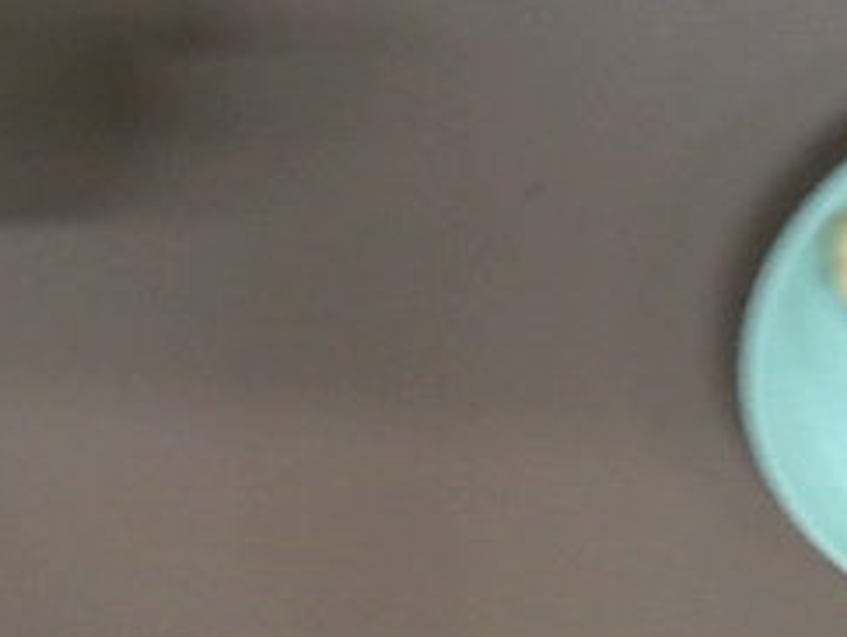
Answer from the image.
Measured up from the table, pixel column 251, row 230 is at 0 centimetres.
